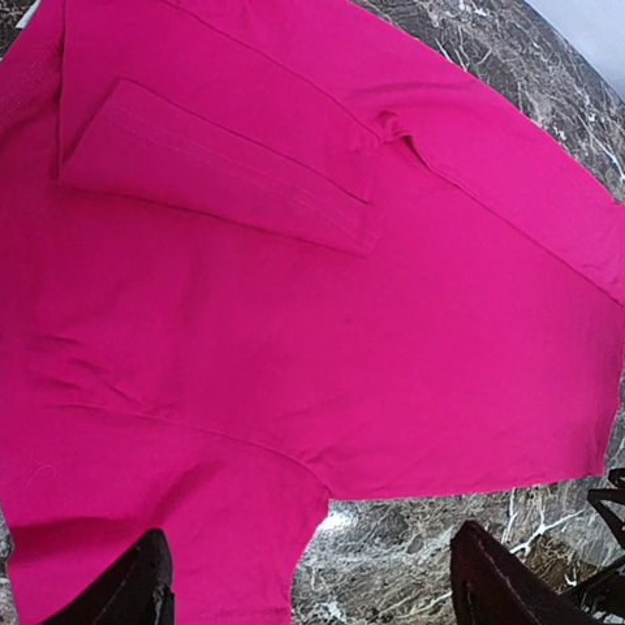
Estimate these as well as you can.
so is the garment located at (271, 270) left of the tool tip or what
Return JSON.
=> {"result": true}
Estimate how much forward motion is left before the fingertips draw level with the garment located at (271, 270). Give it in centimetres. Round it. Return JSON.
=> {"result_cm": 17}
